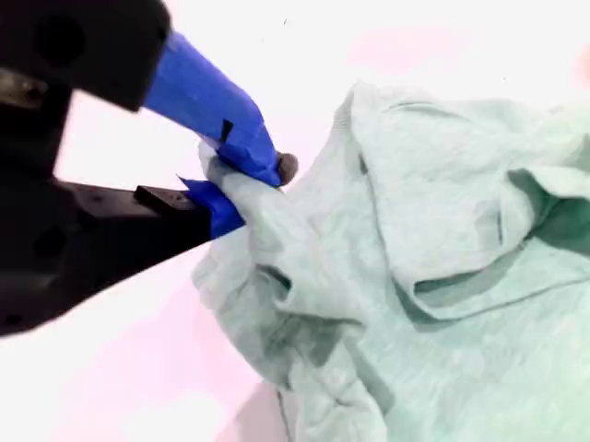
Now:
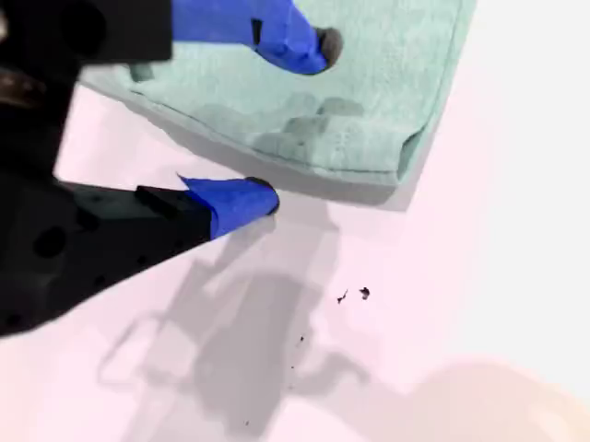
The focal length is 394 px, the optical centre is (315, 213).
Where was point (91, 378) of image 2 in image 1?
out of view
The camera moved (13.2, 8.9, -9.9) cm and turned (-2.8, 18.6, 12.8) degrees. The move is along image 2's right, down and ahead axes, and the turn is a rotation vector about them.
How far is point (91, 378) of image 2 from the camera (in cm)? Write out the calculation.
Same point in image 1: out of view, so can't triangulate
Depth by eye ≈ 16.5 cm
